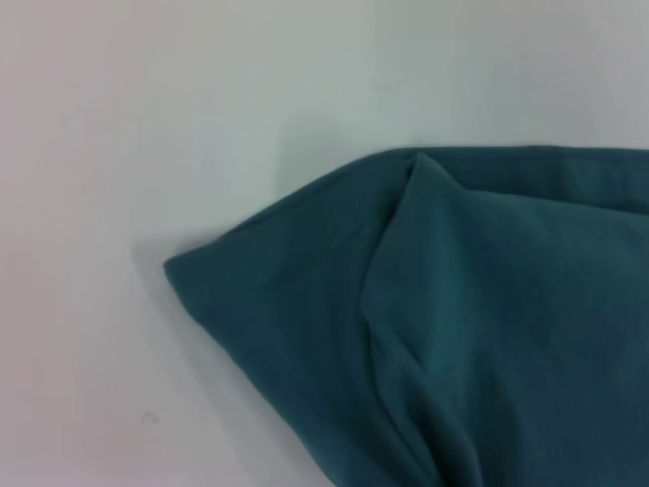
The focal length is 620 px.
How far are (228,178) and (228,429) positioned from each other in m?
0.085

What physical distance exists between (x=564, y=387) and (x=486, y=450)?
3.7cm

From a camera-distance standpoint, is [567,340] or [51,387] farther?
[567,340]

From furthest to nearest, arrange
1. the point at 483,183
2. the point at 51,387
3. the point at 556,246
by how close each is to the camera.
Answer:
the point at 483,183, the point at 556,246, the point at 51,387

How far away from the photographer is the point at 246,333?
0.204m

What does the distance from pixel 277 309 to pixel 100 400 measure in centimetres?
6.1

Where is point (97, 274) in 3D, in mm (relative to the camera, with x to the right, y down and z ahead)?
(-69, 8, 196)

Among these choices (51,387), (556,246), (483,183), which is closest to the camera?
(51,387)

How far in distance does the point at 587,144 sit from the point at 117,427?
22.9 cm

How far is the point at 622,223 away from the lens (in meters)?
0.237

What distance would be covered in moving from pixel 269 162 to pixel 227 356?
0.234 feet

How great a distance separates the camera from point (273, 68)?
23.5 cm

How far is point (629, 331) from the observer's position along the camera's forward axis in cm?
21.8

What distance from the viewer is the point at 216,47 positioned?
22.9 centimetres

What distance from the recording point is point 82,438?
18.4 cm

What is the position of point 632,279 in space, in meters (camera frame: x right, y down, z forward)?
(0.112, 0.011, 0.222)

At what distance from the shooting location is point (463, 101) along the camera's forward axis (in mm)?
264

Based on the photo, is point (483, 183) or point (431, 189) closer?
point (431, 189)

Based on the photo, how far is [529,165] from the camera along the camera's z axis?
0.267 metres

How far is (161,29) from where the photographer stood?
223 mm

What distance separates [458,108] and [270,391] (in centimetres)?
14.3

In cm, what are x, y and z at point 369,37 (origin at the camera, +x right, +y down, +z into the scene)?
(2.1, -8.6, 25.5)
